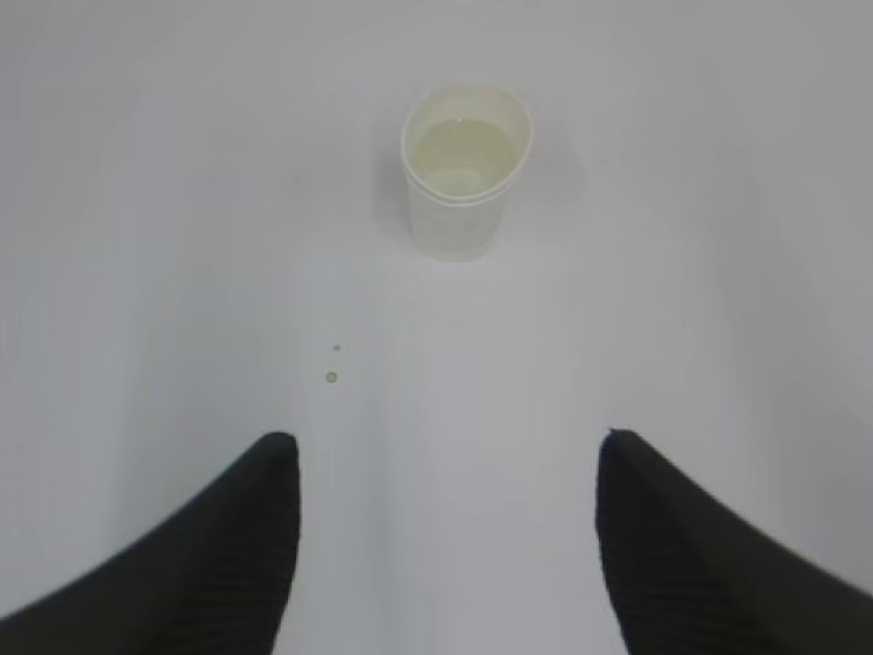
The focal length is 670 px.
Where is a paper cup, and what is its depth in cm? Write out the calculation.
Pixel: (453, 225)
Edge pixels: (466, 88), (466, 259)
Apparent size = 259 − 88 = 171 px
Actual size ≈ 9.9 cm
Depth = focal length × actual size / apparent size = 670 × 9.9 / 171 = 38.8 cm
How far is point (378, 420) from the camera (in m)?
0.37
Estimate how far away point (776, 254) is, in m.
0.43
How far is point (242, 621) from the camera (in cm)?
8.7
